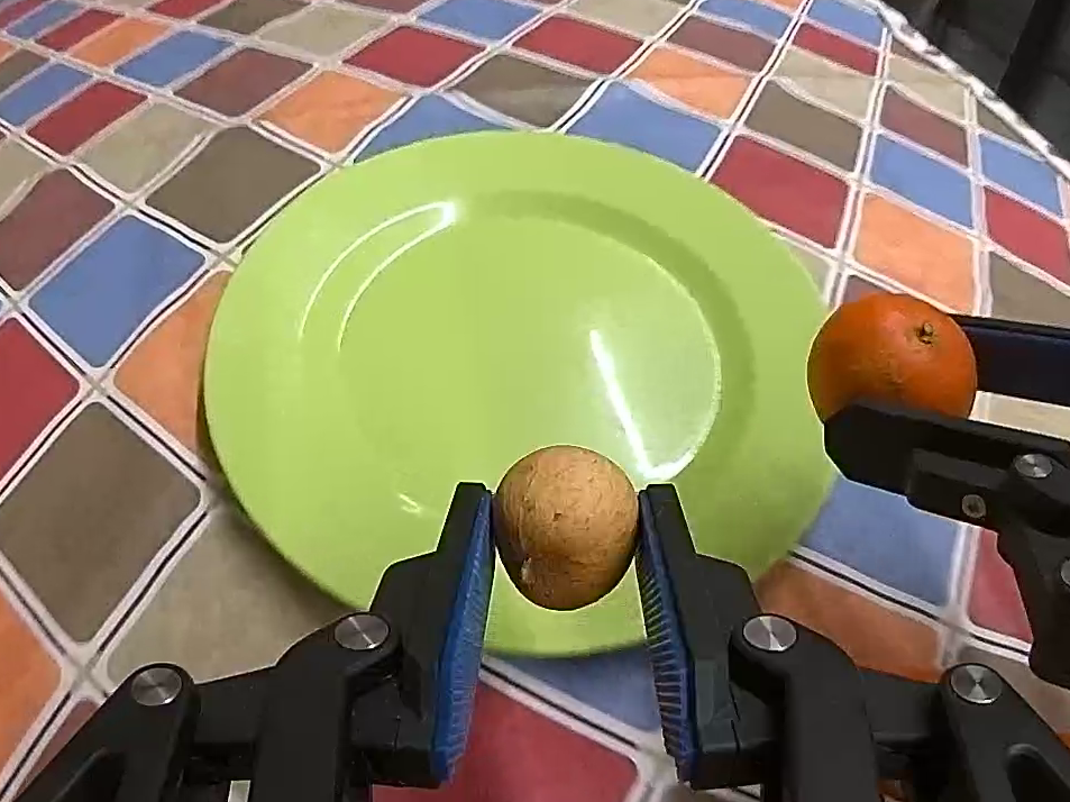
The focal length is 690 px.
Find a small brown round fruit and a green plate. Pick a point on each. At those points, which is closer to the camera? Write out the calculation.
Small brown round fruit: pixel (569, 527), depth ≈ 10.8 cm
Green plate: pixel (481, 284), depth ≈ 26.1 cm
Compare the depths: 10.8 < 26.1
Closer to the camera: small brown round fruit
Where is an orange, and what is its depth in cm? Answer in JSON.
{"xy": [893, 366], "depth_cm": 13.4}
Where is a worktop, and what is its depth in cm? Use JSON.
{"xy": [99, 127], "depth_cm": 32.5}
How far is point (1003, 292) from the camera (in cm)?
30.3
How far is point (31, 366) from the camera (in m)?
0.216
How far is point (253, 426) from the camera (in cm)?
19.5
